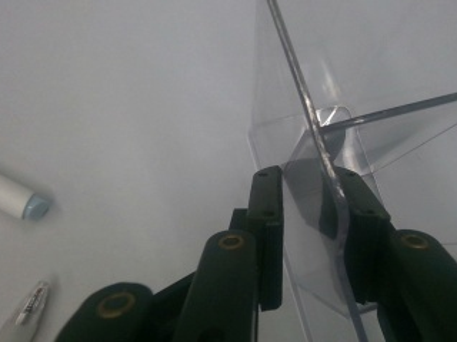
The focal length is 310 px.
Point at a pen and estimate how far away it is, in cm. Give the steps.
Location: (23, 325)
Edge pixels: (17, 309), (37, 323)
Size in pixels = sqrt((37 - 17)^2 + (323 - 309)^2) = 24 px
Actual size: about 1.1 cm
Distance = focal length * actual size / size in pixels = 310 * 1.1 / 24 = 14.2 cm
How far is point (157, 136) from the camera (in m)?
0.161
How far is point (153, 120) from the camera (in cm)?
16.3
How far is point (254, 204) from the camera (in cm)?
8.0
